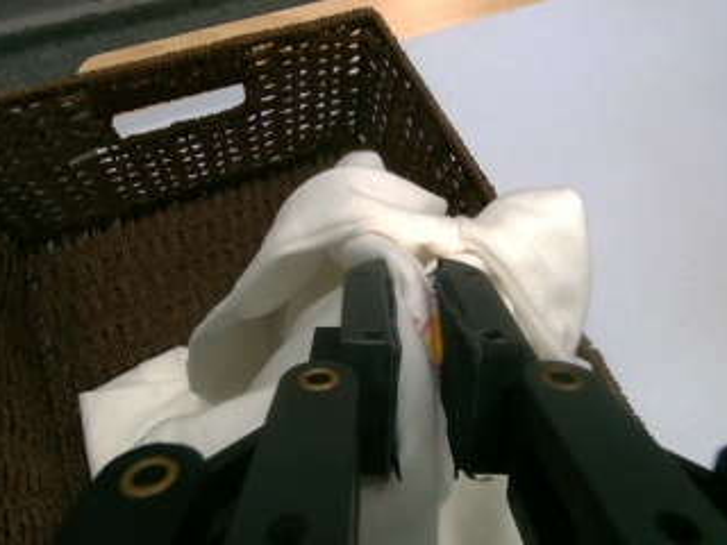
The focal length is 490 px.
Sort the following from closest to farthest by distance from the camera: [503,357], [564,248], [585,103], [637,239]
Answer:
[503,357] < [564,248] < [637,239] < [585,103]

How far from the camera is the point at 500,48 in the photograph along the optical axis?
466mm

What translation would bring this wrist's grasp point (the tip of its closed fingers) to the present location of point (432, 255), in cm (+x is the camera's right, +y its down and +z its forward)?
(0.8, -1.2, 0.8)

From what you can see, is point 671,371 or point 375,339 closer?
point 375,339

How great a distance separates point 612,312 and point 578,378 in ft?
1.079

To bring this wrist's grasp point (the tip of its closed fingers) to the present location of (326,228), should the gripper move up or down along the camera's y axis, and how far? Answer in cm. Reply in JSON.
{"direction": "up", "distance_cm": 1.9}

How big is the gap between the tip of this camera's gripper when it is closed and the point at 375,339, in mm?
34

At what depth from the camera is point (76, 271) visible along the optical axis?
1.067 ft

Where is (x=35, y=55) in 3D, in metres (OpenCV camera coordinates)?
(-0.784, -0.518, 1.164)

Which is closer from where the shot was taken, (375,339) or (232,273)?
(375,339)

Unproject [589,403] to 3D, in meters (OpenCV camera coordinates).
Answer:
(0.031, 0.018, 0.067)

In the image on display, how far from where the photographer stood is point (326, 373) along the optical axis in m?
0.074

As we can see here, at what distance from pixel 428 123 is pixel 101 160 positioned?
198mm

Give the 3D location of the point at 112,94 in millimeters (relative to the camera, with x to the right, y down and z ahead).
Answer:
(-136, -97, 265)

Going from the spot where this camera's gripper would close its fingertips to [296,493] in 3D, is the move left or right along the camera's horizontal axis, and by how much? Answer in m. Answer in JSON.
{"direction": "left", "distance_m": 0.016}

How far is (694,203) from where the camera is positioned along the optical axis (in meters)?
0.414

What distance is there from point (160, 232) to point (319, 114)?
139mm

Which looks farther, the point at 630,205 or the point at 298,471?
the point at 630,205

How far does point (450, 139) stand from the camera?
10.34 inches

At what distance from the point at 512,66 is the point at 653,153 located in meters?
0.147

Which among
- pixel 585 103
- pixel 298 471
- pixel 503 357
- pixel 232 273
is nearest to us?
pixel 298 471

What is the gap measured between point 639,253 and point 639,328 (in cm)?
6.4

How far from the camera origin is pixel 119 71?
25.8 cm

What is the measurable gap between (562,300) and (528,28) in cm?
44.7

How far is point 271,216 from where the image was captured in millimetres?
356

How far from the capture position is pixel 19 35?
1.184 m

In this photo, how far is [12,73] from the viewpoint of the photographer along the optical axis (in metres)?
1.138
